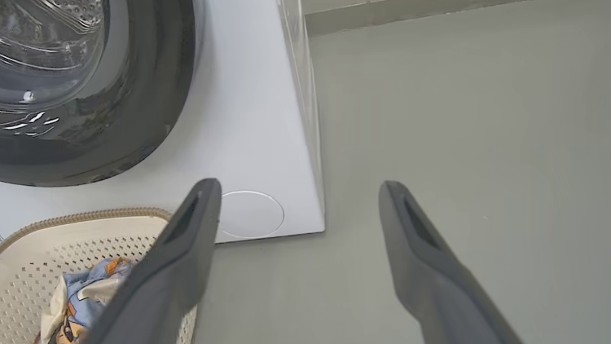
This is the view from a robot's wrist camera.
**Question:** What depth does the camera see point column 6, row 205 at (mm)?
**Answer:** about 574mm

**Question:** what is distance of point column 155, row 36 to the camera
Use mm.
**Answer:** about 352mm

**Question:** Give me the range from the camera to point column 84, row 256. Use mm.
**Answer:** about 606mm

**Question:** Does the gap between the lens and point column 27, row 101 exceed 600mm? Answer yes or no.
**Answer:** no

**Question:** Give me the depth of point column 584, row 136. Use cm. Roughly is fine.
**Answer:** about 69cm

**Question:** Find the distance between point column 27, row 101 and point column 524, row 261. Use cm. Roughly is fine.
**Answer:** about 66cm

